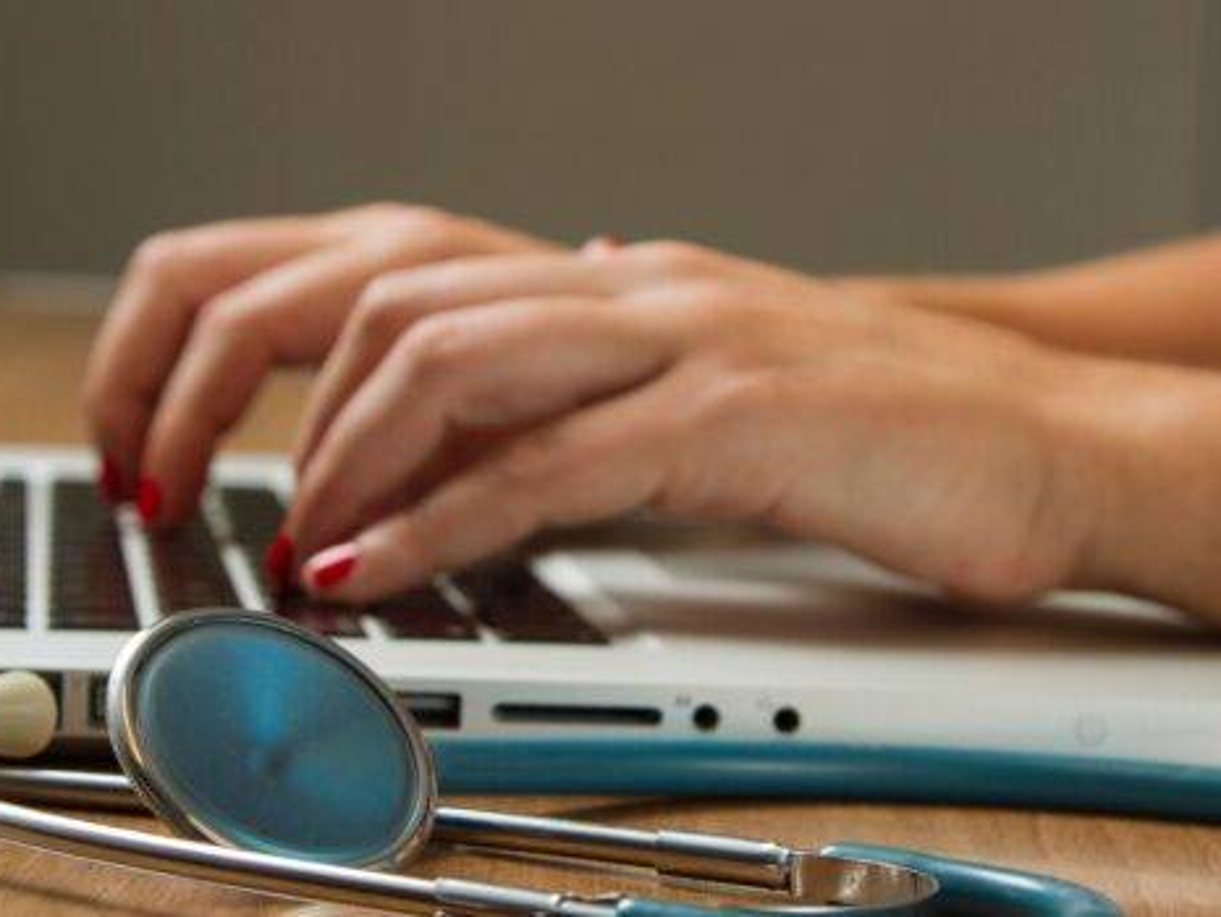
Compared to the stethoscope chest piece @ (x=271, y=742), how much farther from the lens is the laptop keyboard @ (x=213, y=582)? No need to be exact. 19cm
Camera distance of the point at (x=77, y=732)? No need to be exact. 58cm
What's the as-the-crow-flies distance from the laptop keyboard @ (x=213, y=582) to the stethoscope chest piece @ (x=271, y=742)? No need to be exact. 19cm
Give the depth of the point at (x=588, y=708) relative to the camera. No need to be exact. 60cm
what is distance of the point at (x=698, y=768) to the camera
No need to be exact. 58cm
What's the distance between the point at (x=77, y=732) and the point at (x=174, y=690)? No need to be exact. 6cm
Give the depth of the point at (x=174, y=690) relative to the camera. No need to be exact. 52cm
